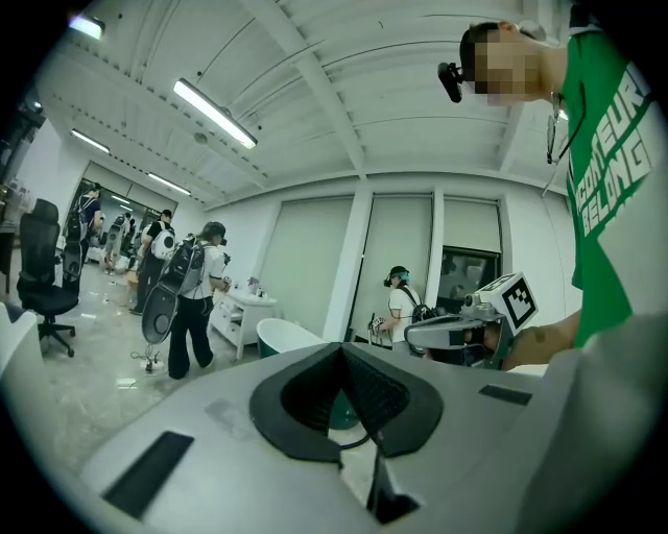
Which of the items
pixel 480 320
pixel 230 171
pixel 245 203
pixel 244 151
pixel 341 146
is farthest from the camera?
pixel 245 203

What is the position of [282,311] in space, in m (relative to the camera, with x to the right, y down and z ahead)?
(-0.840, 0.694, 2.333)

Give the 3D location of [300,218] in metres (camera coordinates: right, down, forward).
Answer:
(-0.633, -0.842, 2.644)

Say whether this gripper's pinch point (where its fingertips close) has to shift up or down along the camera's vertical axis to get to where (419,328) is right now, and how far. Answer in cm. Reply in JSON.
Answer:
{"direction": "down", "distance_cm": 3.2}

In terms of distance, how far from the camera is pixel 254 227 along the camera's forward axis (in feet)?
9.504

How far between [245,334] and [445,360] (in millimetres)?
2188

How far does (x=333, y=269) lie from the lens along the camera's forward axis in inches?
84.26

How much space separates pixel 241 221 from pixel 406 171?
3.371 meters

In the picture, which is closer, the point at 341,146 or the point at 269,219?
the point at 341,146

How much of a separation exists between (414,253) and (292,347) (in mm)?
1759

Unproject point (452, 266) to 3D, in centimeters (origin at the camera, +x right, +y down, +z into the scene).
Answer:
(132.4, -0.3, 157.2)

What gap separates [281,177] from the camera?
260.5cm

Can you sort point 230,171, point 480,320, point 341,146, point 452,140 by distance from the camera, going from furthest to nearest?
point 230,171 → point 341,146 → point 452,140 → point 480,320

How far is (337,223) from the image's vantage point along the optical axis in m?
2.292

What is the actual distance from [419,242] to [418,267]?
1.008 ft

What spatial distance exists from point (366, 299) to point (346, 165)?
184.3 centimetres

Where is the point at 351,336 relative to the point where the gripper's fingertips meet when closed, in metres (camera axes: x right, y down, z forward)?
(0.175, 0.815, 1.756)

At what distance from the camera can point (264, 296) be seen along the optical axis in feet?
6.814

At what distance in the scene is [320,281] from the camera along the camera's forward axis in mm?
2180

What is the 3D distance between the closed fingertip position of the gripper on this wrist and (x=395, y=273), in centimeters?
155.3

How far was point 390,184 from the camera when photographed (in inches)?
72.16

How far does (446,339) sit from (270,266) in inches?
110.24

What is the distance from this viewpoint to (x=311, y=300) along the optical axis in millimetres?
2167

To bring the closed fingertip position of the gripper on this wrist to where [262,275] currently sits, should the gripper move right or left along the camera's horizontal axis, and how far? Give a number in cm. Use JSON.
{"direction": "left", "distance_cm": 134.0}

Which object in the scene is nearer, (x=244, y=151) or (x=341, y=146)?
(x=341, y=146)

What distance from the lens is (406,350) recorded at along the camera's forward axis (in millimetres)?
1092

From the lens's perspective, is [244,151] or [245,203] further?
[245,203]
